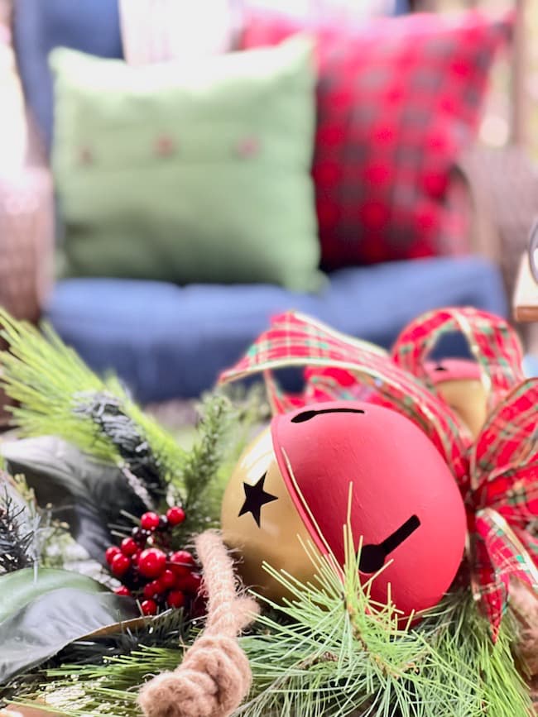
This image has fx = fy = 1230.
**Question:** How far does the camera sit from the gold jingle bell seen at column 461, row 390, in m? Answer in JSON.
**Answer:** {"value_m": 1.14}

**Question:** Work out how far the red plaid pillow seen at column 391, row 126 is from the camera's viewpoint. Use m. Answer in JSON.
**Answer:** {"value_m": 2.12}

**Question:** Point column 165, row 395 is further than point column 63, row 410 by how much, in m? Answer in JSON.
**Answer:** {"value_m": 0.81}

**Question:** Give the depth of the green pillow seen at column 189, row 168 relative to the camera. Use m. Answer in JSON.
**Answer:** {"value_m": 2.03}

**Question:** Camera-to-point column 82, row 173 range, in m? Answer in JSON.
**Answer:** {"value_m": 2.07}

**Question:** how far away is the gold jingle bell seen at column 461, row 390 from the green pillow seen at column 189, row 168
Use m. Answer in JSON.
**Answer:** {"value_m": 1.00}

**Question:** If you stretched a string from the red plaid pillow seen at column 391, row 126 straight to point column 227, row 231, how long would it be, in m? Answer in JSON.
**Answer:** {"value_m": 0.35}

